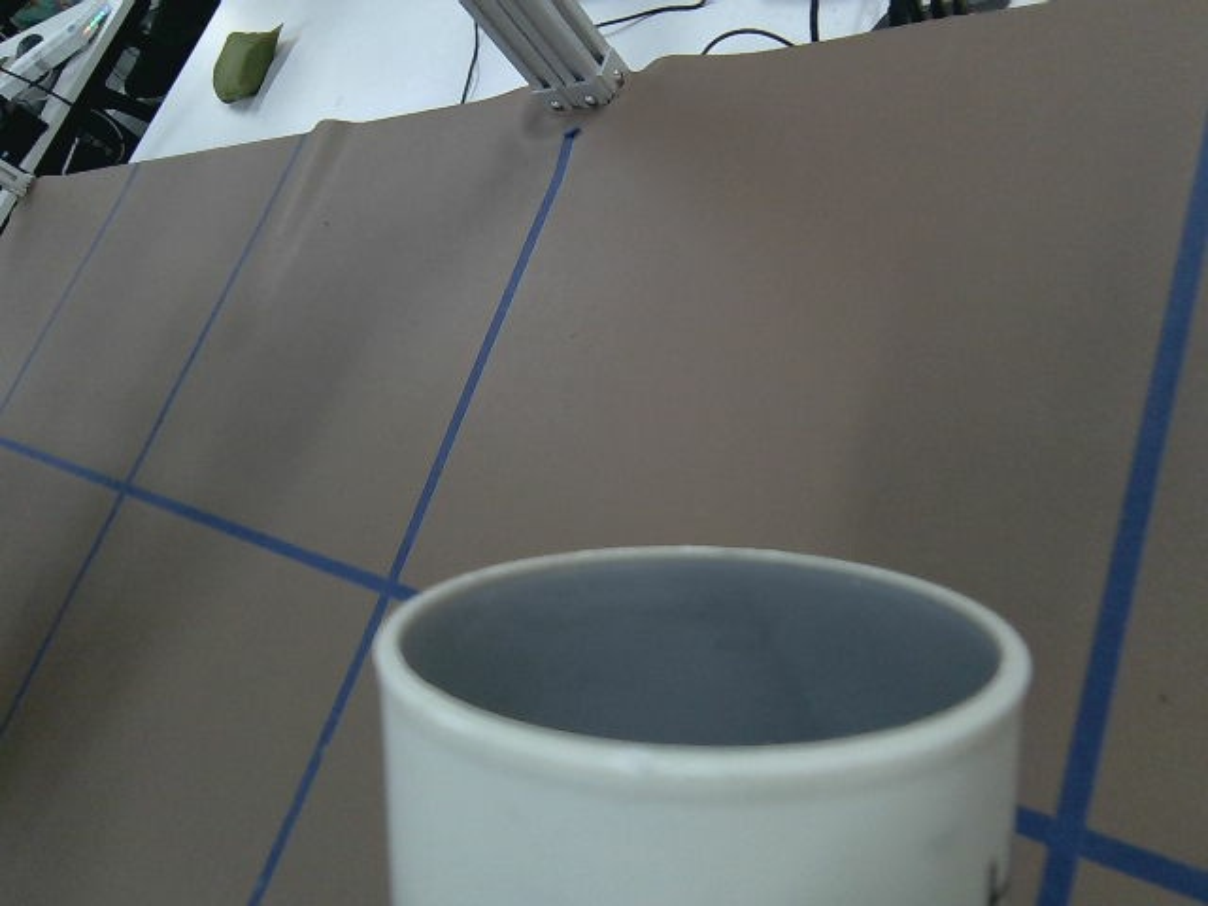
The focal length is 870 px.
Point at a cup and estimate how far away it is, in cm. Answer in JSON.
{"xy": [627, 725], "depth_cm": 15.2}
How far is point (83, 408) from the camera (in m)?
0.955
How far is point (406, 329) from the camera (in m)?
0.674
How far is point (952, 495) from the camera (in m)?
0.388
